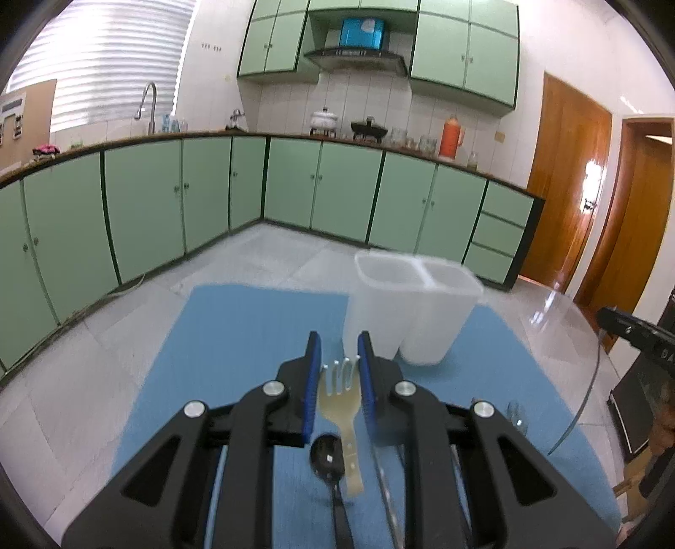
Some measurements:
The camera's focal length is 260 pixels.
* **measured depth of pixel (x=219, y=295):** 38.0 centimeters
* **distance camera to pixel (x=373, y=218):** 184.3 centimeters
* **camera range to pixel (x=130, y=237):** 97.9 centimeters
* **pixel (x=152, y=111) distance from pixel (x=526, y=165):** 290.3 centimeters
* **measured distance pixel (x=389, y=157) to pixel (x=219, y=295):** 158.1 centimeters
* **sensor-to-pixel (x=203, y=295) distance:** 37.1 centimeters
